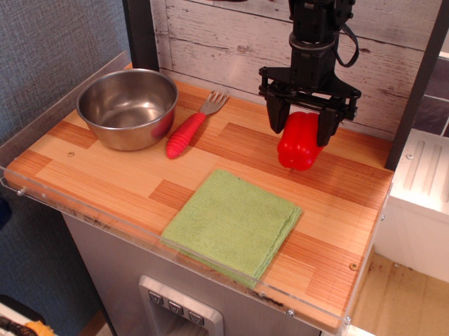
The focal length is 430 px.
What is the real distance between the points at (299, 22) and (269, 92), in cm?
8.2
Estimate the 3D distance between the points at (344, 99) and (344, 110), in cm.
1.2
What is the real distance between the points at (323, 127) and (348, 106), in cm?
3.1
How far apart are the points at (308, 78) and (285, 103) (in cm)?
5.9
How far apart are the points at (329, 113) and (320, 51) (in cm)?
6.3
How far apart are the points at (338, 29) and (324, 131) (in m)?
0.100
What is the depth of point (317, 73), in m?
0.385
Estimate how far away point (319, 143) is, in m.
0.434
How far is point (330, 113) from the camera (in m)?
0.401
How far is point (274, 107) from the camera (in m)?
0.434
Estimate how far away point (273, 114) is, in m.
0.441
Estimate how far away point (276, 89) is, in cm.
42.7
